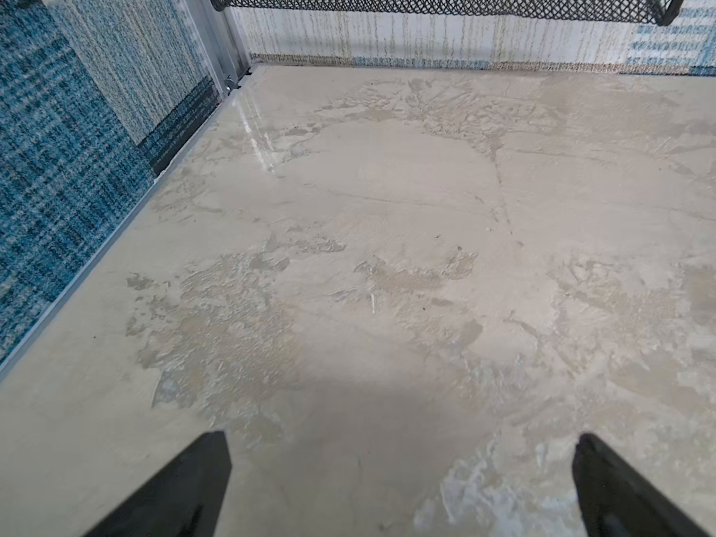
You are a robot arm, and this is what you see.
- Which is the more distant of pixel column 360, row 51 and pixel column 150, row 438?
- Pixel column 360, row 51
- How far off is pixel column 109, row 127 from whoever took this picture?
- About 328 mm
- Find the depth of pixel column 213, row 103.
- About 445 mm
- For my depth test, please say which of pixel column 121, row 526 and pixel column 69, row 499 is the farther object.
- Pixel column 69, row 499
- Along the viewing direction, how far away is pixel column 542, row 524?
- About 136 mm
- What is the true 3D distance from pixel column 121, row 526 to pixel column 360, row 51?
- About 412 mm
